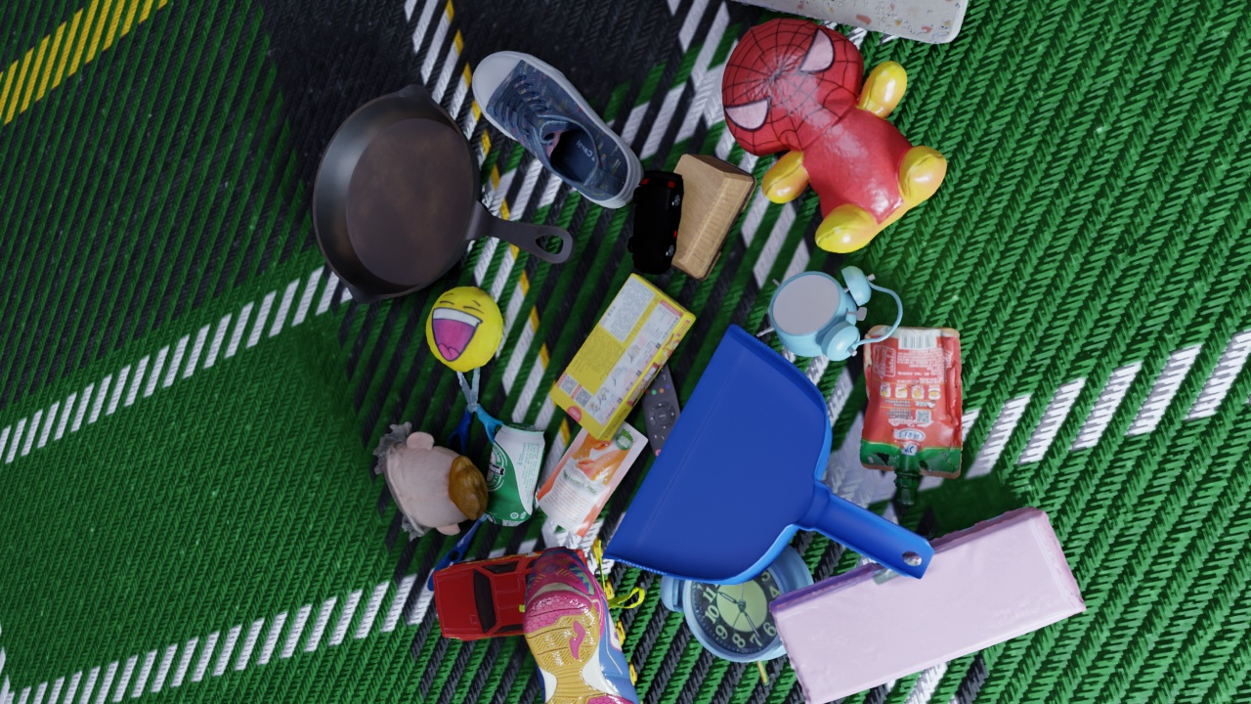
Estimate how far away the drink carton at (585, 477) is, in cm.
90.2
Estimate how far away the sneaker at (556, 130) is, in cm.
91.0
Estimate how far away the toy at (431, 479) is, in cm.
94.0
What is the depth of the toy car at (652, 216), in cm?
80.5
